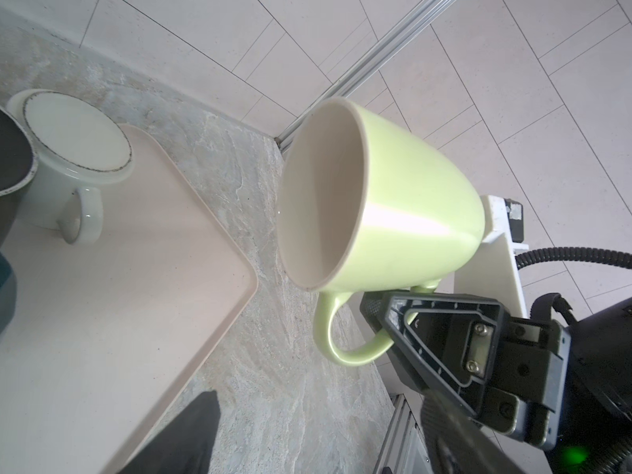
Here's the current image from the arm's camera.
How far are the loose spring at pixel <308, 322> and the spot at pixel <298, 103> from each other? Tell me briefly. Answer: I can't spot any loose spring.
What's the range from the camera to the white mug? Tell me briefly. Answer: It's 22.1 cm away.
